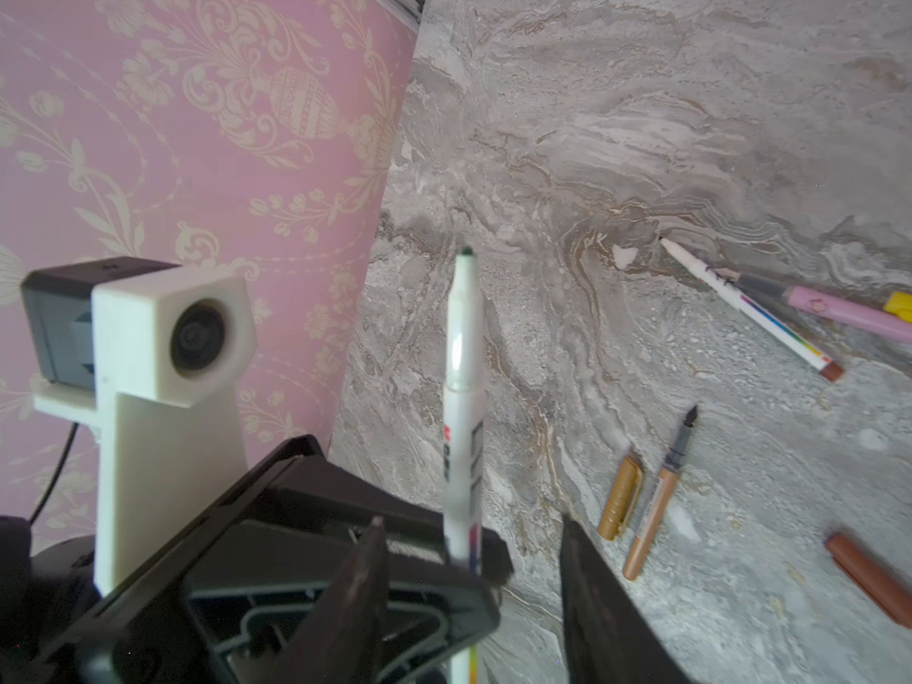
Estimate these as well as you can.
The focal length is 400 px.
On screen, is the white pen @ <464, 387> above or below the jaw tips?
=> In the photo, the white pen @ <464, 387> is above the jaw tips.
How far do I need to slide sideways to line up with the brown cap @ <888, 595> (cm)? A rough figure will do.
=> About 21 cm to the right, I think.
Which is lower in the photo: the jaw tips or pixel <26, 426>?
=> The jaw tips are lower in the photo.
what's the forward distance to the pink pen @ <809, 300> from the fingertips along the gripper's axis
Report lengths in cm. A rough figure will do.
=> The pink pen @ <809, 300> is 15 cm ahead.
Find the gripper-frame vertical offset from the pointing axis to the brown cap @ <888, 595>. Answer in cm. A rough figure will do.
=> Shift 12 cm down.
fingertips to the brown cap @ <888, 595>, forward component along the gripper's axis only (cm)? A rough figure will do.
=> Approx. 5 cm.
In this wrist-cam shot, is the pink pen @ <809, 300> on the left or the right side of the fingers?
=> Hmm, right.
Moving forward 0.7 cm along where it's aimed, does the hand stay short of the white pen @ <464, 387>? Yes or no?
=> yes
